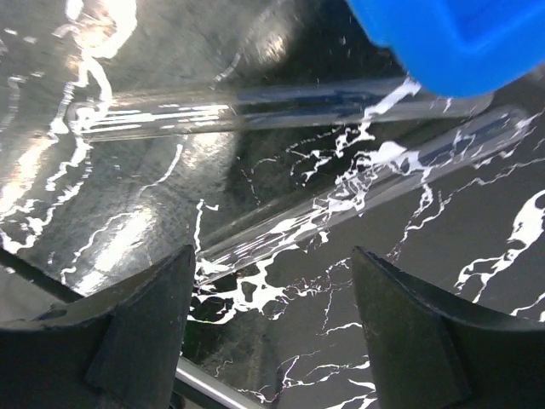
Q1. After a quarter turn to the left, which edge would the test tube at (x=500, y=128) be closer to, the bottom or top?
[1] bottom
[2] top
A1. 2

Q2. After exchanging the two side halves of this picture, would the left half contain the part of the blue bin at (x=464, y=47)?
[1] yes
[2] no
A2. 1

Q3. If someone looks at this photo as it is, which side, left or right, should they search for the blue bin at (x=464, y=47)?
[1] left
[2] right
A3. 2

